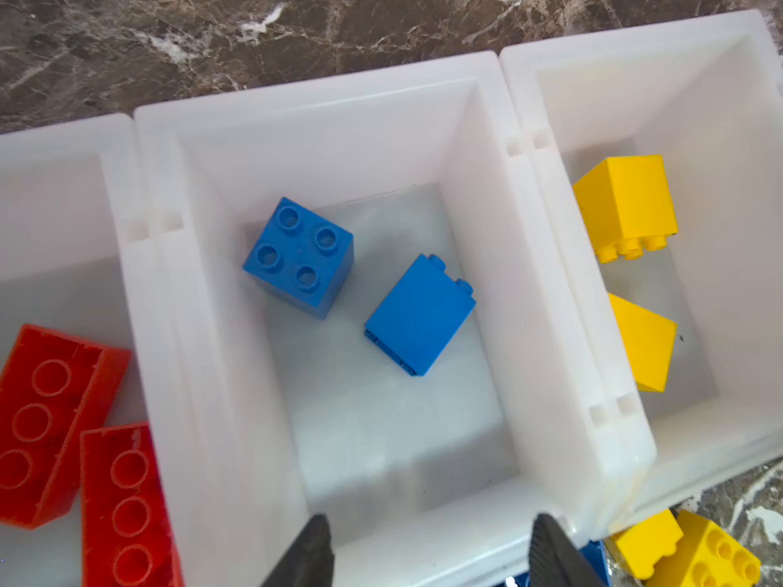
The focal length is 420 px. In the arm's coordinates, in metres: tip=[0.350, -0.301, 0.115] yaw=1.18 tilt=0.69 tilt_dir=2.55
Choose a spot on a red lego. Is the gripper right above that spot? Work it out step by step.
Red lego: at (15, 482)
Going straight down, the gripper lands at: (390, 465)
Gap right in the image ≈ -0.139 m
Gap up in the image ≈ 0.001 m
Image right, in the arm's axes = (cos(yaw), sin(yaw)) = (cos(1.18), sin(1.18)) = (0.381, 0.925)
Image up, in the arm's axes = (-sin(yaw), cos(yaw)) = (-0.925, 0.381)
Move = gap right × image right + gap up × image up = -0.139 × (0.381, 0.925) + 0.001 × (-0.925, 0.381) = (-0.054, -0.128) m
Target = tip + move = (0.350, -0.301) + (-0.054, -0.128) = (0.296, -0.429) m
Distance to move = √((-0.054)² + (-0.128)²) = 0.139 m
Lined up (within 0.02 m)? 0.139 ≥ 0.02, so no
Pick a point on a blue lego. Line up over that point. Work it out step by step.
Blue lego: at (303, 254)
Going straight down, the gripper lands at: (390, 465)
Gap right in the image ≈ -0.039 m
Gap up in the image ≈ 0.080 m
Image right, in the arm's axes = (cos(yaw), sin(yaw)) = (cos(1.18), sin(1.18)) = (0.381, 0.925)
Image up, in the arm's axes = (-sin(yaw), cos(yaw)) = (-0.925, 0.381)
Move = gap right × image right + gap up × image up = -0.039 × (0.381, 0.925) + 0.080 × (-0.925, 0.381) = (-0.089, -0.006) m
Target = tip + move = (0.350, -0.301) + (-0.089, -0.006) = (0.261, -0.307) m
Distance to move = √((-0.089)² + (-0.006)²) = 0.089 m
Lined up already (within 0.02 m)? 0.089 ≥ 0.02, so no
